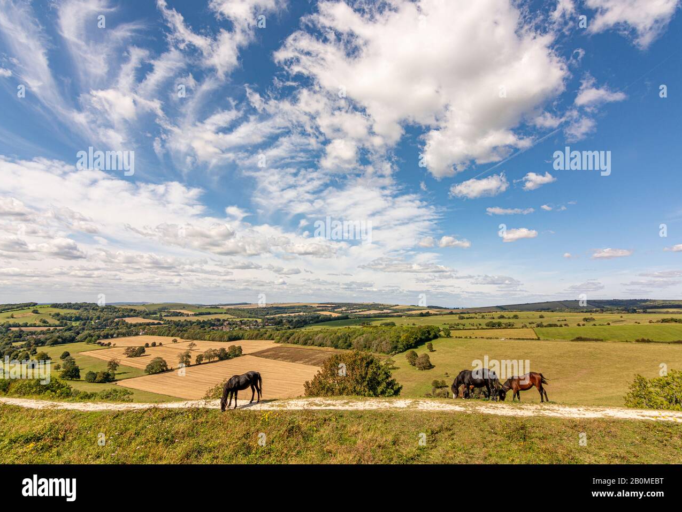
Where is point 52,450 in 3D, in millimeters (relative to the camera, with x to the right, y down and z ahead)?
(-12630, 8593, 12087)

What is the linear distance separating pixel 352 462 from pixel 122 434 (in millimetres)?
11355

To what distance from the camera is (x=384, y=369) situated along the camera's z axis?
32073 millimetres

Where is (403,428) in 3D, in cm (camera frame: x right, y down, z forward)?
(306, 855, 1341)

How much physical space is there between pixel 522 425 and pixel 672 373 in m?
20.7

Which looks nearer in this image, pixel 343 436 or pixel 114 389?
pixel 343 436

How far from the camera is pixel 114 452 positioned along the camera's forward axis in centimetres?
1175

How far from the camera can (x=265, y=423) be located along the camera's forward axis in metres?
13.7

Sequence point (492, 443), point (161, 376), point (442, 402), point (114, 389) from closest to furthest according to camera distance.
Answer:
1. point (492, 443)
2. point (442, 402)
3. point (114, 389)
4. point (161, 376)

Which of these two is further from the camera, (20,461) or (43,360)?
(43,360)

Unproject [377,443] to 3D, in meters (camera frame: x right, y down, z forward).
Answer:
(1.58, 8.02, 11.60)

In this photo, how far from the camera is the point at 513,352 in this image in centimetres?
7313

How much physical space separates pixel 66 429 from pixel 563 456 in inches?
890

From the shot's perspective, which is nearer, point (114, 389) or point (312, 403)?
point (312, 403)

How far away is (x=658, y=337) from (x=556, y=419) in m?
103

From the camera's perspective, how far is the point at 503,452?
10.9 meters

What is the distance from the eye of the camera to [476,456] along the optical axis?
10.8 m

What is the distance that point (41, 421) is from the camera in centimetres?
1538

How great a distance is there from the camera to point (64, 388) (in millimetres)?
24779

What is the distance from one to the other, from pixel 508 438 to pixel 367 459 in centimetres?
663
